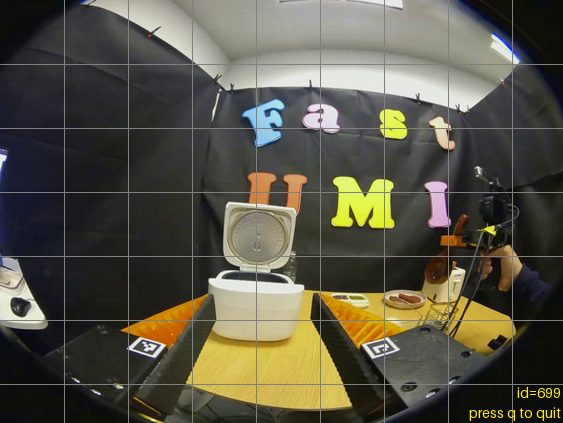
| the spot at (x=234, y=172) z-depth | 113 centimetres. |
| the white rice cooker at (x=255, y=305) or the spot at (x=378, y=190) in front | The white rice cooker at (x=255, y=305). |
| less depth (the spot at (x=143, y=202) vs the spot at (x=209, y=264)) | The spot at (x=143, y=202). |
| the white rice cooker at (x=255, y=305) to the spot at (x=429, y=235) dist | 98 centimetres. |
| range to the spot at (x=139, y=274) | 75 centimetres. |
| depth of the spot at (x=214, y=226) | 111 centimetres. |
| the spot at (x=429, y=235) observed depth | 90 centimetres. |
